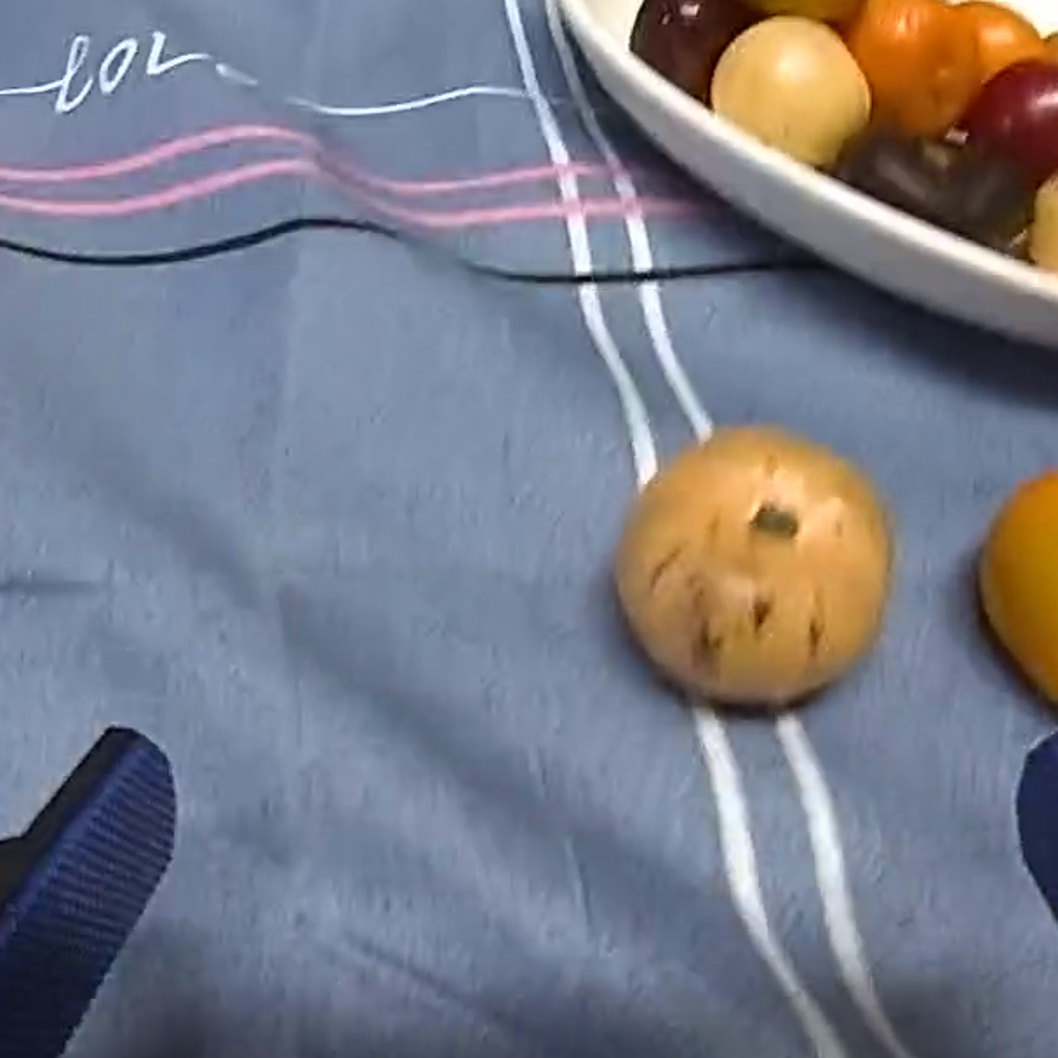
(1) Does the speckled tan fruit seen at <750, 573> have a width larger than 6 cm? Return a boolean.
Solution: false
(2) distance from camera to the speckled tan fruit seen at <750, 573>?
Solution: approx. 0.150 m
